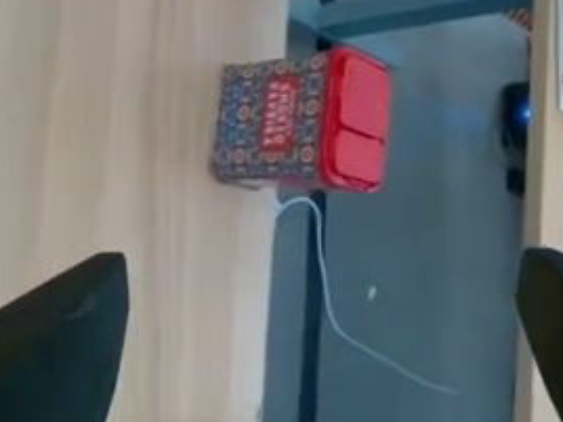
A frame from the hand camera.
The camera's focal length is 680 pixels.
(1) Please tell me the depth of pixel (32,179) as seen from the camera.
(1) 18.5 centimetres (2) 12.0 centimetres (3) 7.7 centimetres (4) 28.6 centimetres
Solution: 4
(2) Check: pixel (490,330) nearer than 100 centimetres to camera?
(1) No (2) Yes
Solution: 1
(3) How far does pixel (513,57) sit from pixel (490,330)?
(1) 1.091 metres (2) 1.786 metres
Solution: 1
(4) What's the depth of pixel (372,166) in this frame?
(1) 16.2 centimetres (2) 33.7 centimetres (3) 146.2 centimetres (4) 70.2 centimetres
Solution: 2
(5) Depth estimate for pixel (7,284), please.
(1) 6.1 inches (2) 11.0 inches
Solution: 2
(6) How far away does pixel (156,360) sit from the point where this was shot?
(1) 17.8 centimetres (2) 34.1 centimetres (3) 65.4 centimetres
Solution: 2
